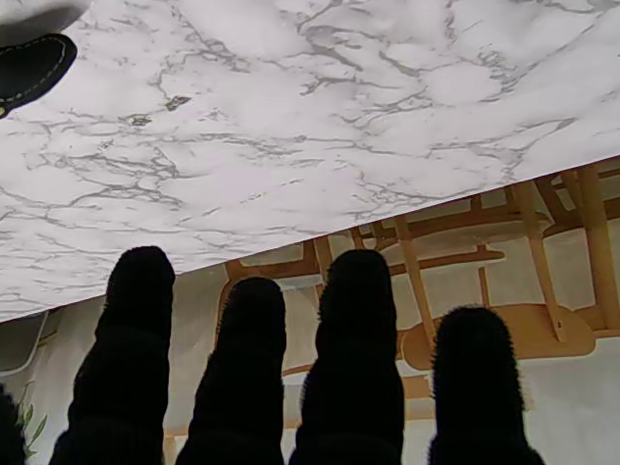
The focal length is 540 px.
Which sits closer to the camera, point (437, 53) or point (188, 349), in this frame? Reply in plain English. Going with point (437, 53).
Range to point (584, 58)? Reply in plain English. Somewhere near 0.278 m.
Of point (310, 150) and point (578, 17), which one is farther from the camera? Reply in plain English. I think point (310, 150).
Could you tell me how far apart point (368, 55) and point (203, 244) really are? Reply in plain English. Around 0.293 m.
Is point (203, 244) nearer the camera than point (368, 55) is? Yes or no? No.
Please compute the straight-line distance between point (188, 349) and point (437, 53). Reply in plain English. 0.549 m
